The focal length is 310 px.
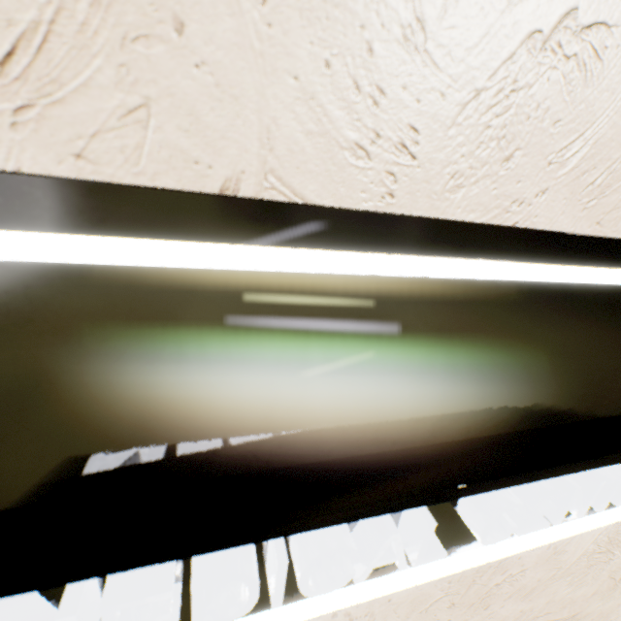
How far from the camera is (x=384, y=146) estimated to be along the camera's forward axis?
360 mm

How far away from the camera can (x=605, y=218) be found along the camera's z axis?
0.50m

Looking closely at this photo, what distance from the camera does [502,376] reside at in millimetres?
497

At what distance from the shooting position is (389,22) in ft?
1.03

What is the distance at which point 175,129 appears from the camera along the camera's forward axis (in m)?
0.30

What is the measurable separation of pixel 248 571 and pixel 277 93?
577 mm

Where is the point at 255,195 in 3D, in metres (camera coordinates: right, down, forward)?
(-0.06, -0.13, 0.34)

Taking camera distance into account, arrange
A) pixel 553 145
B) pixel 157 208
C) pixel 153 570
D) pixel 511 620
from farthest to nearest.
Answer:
pixel 511 620 > pixel 553 145 > pixel 153 570 > pixel 157 208

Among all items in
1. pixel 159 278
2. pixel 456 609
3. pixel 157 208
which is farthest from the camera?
pixel 456 609

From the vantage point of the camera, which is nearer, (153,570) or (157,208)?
(157,208)

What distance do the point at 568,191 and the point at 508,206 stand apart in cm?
11

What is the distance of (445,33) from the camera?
334mm

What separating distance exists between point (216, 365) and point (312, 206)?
20cm

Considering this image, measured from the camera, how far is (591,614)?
1.40 metres

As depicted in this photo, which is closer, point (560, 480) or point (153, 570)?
point (153, 570)

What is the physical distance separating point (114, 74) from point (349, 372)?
0.39 meters

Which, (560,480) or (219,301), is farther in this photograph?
(560,480)

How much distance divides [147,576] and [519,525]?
2.13 ft

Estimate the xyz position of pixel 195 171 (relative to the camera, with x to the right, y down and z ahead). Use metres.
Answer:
(-0.12, -0.14, 0.32)

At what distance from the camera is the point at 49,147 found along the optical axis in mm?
277

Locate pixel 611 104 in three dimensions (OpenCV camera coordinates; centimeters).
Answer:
(41, -28, 43)

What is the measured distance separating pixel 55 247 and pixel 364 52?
1.12 ft

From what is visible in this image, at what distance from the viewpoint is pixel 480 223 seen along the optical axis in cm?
39
